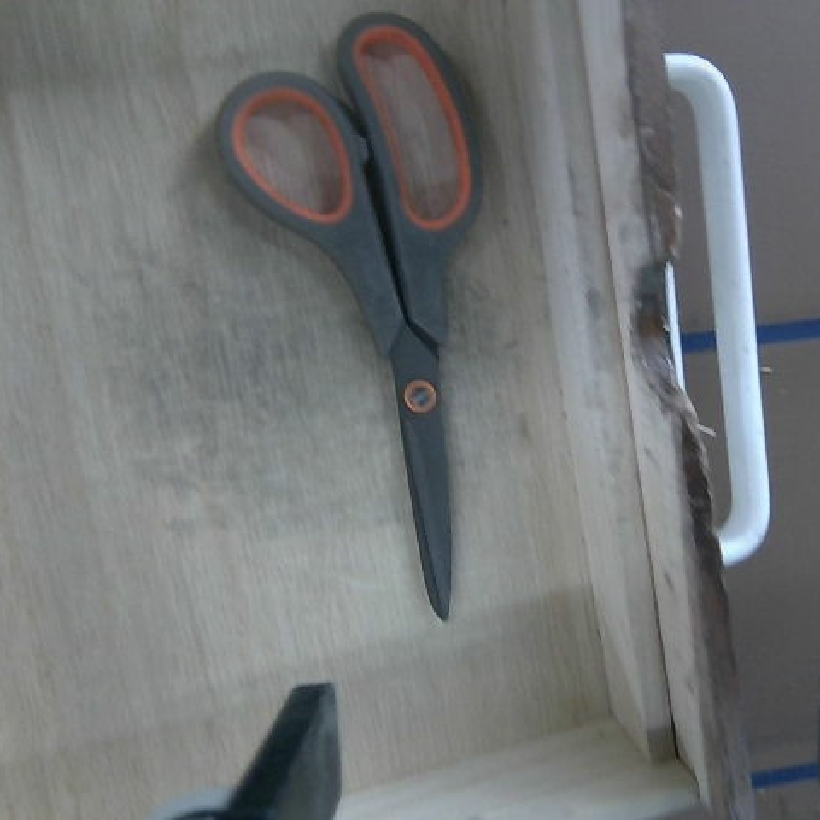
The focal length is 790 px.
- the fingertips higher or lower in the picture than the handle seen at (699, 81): lower
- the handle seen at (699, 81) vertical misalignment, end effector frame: 15.0 cm up
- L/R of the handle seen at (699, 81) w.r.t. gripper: right
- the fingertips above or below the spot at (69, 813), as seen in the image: above
